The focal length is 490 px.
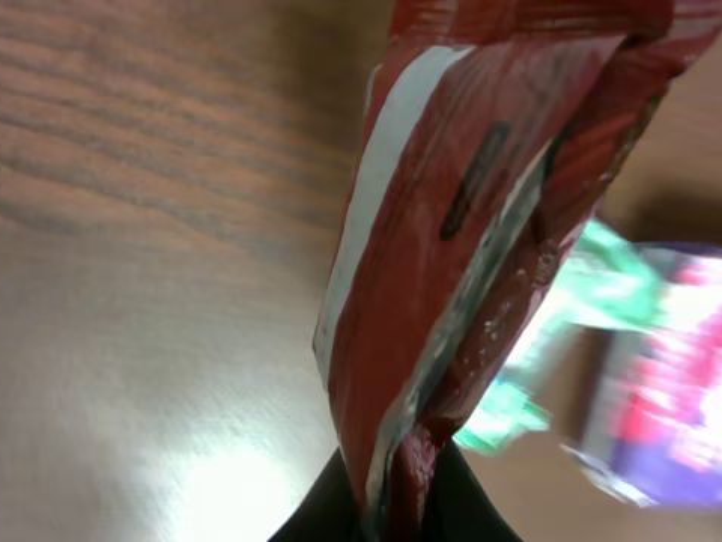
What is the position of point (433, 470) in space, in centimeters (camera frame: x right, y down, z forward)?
(1.1, 2.9, 7.0)

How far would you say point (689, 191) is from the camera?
25.0 centimetres

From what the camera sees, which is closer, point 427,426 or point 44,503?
point 427,426

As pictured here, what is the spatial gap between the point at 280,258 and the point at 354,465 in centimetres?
15.5

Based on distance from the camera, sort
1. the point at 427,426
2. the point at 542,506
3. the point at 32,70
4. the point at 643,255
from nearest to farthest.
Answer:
the point at 427,426, the point at 32,70, the point at 643,255, the point at 542,506

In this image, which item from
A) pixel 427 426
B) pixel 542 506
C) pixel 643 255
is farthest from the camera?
pixel 542 506

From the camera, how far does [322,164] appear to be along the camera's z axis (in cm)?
21.4

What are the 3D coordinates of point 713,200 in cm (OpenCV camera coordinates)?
(19.3, -3.8, 25.4)

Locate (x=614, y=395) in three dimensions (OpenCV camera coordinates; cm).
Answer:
(12.2, 5.9, 22.6)

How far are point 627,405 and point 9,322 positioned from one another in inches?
10.49

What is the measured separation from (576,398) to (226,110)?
22.6 cm

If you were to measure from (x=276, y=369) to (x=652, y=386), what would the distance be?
168mm

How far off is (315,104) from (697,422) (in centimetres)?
21.7

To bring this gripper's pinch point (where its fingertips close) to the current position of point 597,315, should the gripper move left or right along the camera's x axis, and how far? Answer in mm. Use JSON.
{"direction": "right", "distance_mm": 98}

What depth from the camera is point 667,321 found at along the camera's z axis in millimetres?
203

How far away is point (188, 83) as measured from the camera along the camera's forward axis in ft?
0.66

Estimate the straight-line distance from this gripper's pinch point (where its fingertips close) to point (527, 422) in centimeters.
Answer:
13.6

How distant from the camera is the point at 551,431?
26.0 centimetres

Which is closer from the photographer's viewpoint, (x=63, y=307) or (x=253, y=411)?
(x=63, y=307)

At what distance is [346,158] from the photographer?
0.22 metres

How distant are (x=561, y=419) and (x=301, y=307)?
0.15 m

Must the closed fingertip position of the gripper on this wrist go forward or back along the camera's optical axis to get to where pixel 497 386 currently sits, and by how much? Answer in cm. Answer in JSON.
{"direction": "forward", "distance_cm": 10.9}

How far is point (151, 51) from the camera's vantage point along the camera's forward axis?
0.642ft

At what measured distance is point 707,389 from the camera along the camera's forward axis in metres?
0.20

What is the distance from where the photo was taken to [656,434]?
0.21m

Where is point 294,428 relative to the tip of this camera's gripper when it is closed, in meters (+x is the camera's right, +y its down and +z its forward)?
(-0.036, 0.040, 0.138)

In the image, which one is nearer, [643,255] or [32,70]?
[32,70]
